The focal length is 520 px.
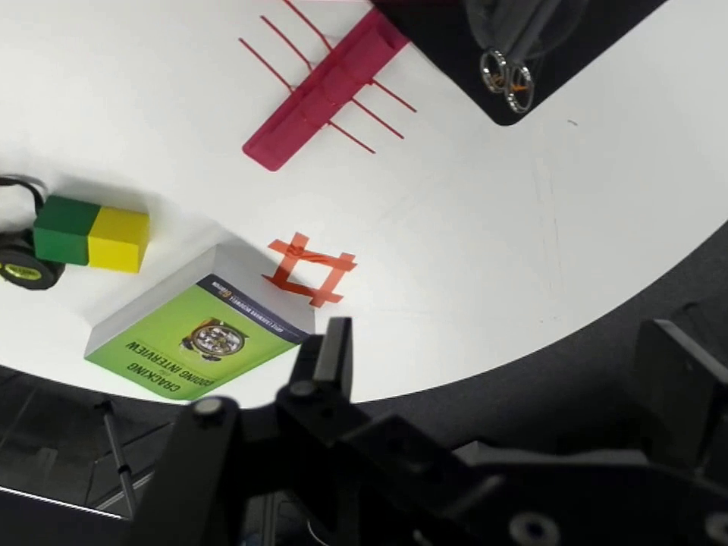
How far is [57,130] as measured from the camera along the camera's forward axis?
51.3 cm

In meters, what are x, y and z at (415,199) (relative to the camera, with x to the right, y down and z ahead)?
(0.061, -0.086, 0.599)

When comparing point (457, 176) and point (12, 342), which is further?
point (12, 342)

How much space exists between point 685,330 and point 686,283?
270 millimetres

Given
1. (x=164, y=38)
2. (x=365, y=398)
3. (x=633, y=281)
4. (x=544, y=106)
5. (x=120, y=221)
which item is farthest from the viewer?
(x=365, y=398)

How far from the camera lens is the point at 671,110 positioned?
20.76 inches

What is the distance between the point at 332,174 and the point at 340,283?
0.179m

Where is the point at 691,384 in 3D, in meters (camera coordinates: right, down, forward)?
(0.083, 0.028, 0.127)

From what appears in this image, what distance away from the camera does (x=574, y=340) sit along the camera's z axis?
2.132 m

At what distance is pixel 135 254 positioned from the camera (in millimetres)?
571

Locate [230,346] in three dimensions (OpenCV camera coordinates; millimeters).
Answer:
(-178, 99, 706)

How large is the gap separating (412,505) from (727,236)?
2073mm

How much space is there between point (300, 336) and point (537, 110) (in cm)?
40.7

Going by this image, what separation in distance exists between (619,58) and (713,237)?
1.576m

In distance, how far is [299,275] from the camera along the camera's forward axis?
2.237ft

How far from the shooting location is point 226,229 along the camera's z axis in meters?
0.617

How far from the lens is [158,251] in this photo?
637mm

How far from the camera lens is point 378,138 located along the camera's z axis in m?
0.536

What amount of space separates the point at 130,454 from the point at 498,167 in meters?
2.652

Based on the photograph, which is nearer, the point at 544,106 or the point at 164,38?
the point at 164,38

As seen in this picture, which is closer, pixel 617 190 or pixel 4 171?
pixel 4 171

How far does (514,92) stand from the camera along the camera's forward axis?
0.502m

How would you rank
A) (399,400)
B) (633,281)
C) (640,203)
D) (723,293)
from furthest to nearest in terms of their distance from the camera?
(399,400)
(723,293)
(633,281)
(640,203)
